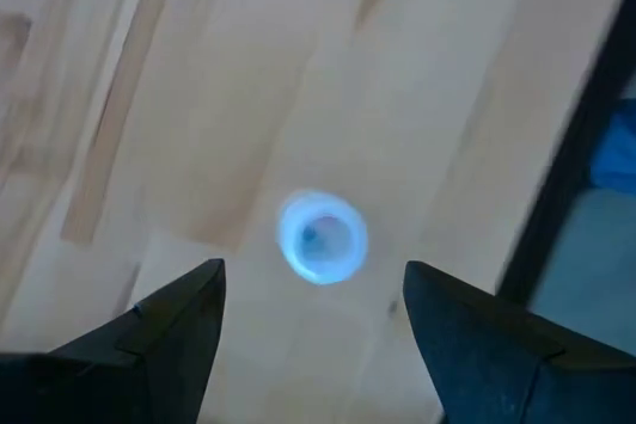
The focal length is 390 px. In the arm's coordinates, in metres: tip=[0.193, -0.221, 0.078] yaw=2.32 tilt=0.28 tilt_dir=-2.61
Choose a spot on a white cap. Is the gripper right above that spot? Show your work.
White cap: at (322, 238)
Going straight down, the gripper lands at: (294, 232)
Gap right in the image ≈ 0.015 m
Gap up in the image ≈ -0.004 m
Image right, in the arm's axes = (cos(yaw), sin(yaw)) = (cos(2.32), sin(2.32)) = (-0.681, 0.732)
Image up, in the arm's axes = (-sin(yaw), cos(yaw)) = (-0.732, -0.681)
Move = gap right * image right + gap up * image up = 0.015 * (-0.681, 0.732) + (-0.004) * (-0.732, -0.681) = (-0.007, 0.014) m
New position = tip + move = (0.193, -0.221) + (-0.007, 0.014) = (0.186, -0.207) m
Length of the move = sqrt((-0.007)^2 + 0.014^2) = 0.016 m
Lined up (within 0.02 m)? 0.016 < 0.02, so yes
